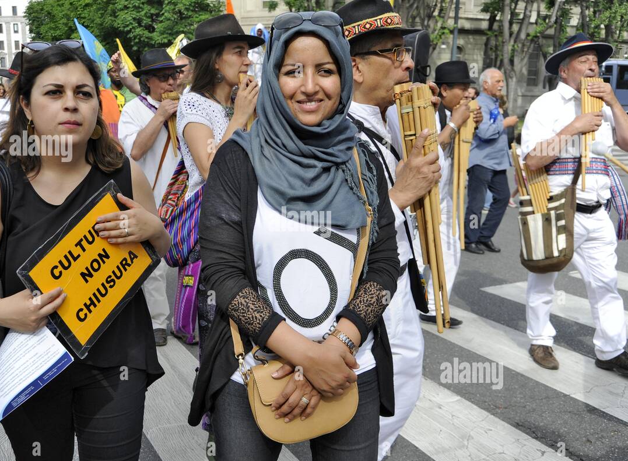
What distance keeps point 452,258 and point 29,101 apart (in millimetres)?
4228

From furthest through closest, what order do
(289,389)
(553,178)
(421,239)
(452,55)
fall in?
(452,55)
(553,178)
(421,239)
(289,389)

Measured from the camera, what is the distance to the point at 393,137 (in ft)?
10.5

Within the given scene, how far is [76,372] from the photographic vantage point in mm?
2301

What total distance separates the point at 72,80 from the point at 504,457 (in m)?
2.97

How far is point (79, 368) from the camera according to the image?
2.30m

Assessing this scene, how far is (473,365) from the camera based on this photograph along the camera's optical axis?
5027 millimetres

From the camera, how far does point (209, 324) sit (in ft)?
10.4

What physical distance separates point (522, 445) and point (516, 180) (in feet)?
6.53

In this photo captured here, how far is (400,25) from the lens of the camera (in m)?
3.00

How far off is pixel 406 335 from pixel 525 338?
308 cm

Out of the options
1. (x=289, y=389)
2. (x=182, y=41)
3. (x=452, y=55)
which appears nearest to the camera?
(x=289, y=389)

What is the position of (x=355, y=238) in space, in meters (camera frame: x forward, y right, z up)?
(2.17, 0.14, -0.03)

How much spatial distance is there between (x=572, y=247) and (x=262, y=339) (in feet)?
10.6

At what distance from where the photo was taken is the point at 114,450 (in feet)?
7.69

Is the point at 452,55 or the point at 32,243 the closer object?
the point at 32,243

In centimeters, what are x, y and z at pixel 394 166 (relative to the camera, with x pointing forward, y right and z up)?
(302, 37, 29)

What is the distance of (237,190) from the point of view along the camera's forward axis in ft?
6.84

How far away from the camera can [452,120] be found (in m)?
5.09

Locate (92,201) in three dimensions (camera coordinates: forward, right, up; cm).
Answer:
(220, -74, 10)

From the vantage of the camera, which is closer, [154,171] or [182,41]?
[154,171]

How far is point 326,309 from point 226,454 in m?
0.58

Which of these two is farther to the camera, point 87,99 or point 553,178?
point 553,178
